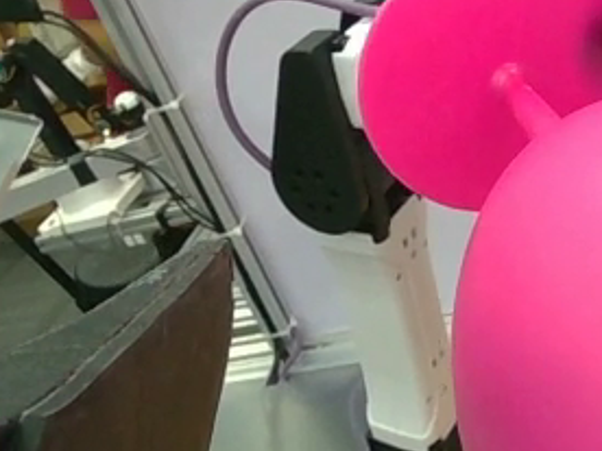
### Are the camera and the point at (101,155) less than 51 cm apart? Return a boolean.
False

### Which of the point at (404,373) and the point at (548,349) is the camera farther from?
The point at (404,373).

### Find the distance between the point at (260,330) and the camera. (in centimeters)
114.2 cm.

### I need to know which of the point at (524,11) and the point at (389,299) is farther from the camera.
The point at (389,299).

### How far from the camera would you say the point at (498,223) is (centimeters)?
14.7 cm.

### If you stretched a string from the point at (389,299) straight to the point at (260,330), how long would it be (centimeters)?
55.0 cm.

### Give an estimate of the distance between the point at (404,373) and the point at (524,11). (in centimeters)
44.8 cm.

